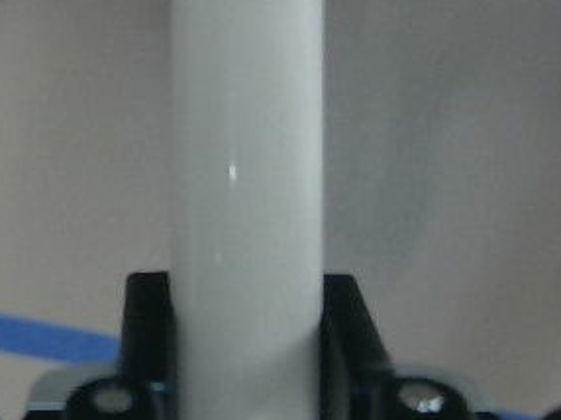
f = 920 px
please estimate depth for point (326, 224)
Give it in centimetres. 24.2 centimetres.
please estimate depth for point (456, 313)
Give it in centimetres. 26.8 centimetres.
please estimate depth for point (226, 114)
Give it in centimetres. 13.0 centimetres.
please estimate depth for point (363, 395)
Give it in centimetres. 12.5 centimetres.
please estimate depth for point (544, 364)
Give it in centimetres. 28.7 centimetres.
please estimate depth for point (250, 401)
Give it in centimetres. 13.6 centimetres.
